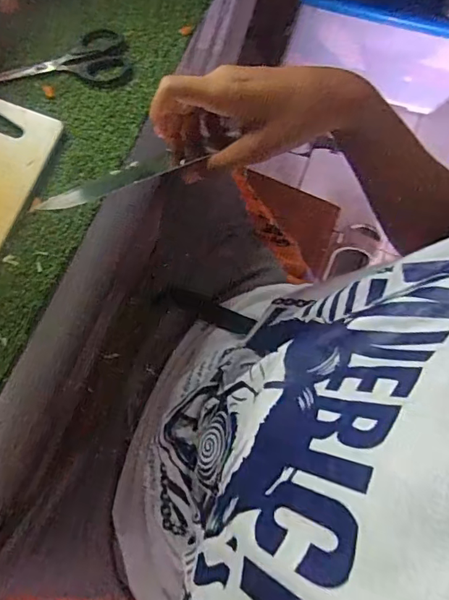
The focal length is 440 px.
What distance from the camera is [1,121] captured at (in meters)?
0.338

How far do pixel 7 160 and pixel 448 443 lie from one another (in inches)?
13.50

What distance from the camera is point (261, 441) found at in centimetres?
27.7

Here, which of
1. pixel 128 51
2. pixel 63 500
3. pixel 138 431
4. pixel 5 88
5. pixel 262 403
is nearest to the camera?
pixel 262 403

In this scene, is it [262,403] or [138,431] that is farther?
[138,431]

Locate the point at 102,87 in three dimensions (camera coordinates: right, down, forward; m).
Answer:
(-0.117, -0.204, 0.370)

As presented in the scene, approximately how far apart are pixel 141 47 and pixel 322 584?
1.364 feet

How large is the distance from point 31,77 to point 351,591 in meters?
0.417

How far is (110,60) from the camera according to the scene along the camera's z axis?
374 mm

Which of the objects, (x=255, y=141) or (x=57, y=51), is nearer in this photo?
(x=255, y=141)

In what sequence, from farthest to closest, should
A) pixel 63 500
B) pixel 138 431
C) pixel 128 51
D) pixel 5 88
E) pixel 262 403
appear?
pixel 63 500, pixel 138 431, pixel 128 51, pixel 5 88, pixel 262 403

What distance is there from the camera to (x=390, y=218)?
1.430 feet

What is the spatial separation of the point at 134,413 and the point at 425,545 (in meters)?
0.412

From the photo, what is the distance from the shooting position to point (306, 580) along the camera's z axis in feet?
0.682

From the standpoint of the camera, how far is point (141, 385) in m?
0.561

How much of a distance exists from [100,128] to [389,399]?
0.299 metres

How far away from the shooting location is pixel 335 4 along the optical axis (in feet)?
4.105

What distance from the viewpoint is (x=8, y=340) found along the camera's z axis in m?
0.320

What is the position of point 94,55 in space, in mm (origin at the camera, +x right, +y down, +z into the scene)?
(-126, -238, 369)

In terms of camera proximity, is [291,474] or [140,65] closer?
[291,474]

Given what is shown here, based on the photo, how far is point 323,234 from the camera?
127.3cm

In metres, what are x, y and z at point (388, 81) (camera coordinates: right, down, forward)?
(0.520, -0.752, 1.527)

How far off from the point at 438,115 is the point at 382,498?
72.50 inches
